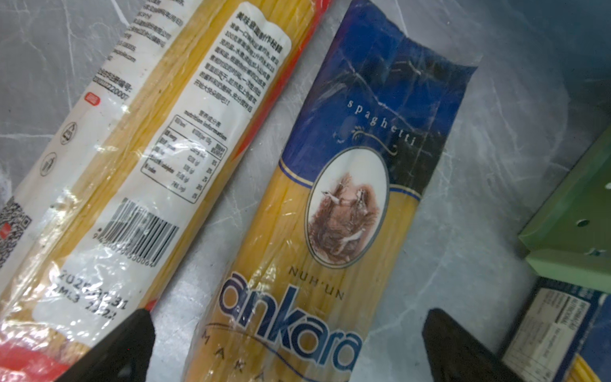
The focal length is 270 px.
Q1. What's the range from the camera to pixel (521, 177)?
(A) 1549 millimetres
(B) 750 millimetres
(C) 176 millimetres
(D) 363 millimetres
A1. (C) 176 millimetres

Q2. Which of pixel (548, 67) or pixel (334, 156) is the shorter distance from the camera?
(A) pixel (334, 156)
(B) pixel (548, 67)
A2. (A) pixel (334, 156)

Q3. Camera distance of pixel (139, 381)?
(A) 13 millimetres
(B) 25 millimetres
(C) 46 millimetres
(D) 87 millimetres
A3. (D) 87 millimetres

Q4. Depth estimate for pixel (382, 187), please.
(A) 71 millimetres
(B) 133 millimetres
A4. (B) 133 millimetres

Q5. How far is it from pixel (521, 177) over to pixel (391, 229)?
(A) 106 millimetres
(B) 26 millimetres
(C) 52 millimetres
(D) 13 millimetres
A5. (A) 106 millimetres

Q6. Quick check: how far is pixel (382, 187) from pixel (548, 67)?
(A) 309 millimetres
(B) 616 millimetres
(C) 1227 millimetres
(D) 155 millimetres
A6. (D) 155 millimetres

Q7. Pixel (214, 346) from pixel (139, 381), distance?
(A) 75 millimetres
(B) 36 millimetres
(C) 155 millimetres
(D) 18 millimetres
A7. (B) 36 millimetres

Q8. I need to know: is pixel (391, 229) over 80 millimetres from the camera?
(A) Yes
(B) No
A8. (A) Yes

